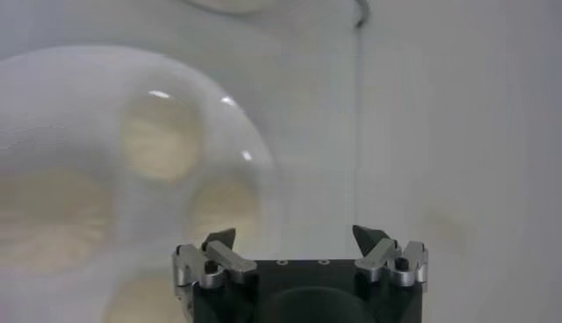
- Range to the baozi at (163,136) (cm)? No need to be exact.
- 30 centimeters.
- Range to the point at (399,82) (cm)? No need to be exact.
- 48 centimeters.
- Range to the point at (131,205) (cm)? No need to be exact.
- 28 centimeters.
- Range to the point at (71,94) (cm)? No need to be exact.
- 25 centimeters.
